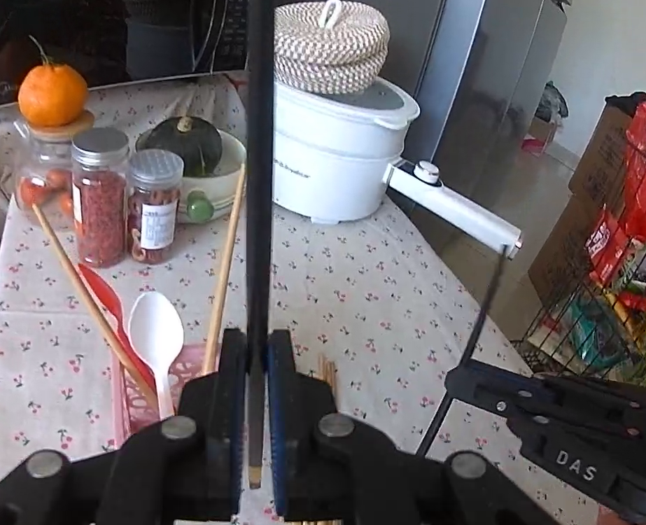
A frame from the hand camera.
Input: What's the depth of point (10, 293) in this frame? I need it in inches. Tell me briefly.
Output: Estimated at 14.2 in.
Input: Give me the depth of the squash located at (197, 159). I need it in inches. Tell me briefly.
Output: Approximately 19.6 in.
Input: What's the distance to the microwave located at (106, 12) from the camera position? I need it in inches. Tell me briefly.
Output: Approximately 17.8 in.
